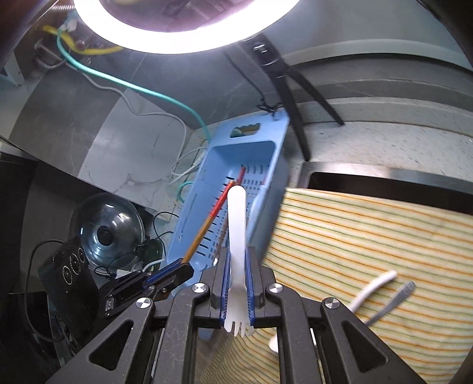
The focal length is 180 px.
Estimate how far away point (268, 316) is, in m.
0.066
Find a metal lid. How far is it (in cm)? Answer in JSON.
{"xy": [109, 227], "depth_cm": 52.9}
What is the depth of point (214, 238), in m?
0.373
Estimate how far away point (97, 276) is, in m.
0.562
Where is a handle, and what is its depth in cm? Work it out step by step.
Location: (237, 193)
Opposite edges: (236, 185), (236, 286)
Size in the image = 286 - 185 = 101 px
Real size: about 7.2 cm
Distance = focal length * real size / size in the image = 180 * 7.2 / 101 = 12.8 cm
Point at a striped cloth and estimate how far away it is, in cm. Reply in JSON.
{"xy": [332, 242], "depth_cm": 19.9}
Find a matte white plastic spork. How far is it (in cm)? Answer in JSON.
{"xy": [237, 307], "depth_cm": 11.8}
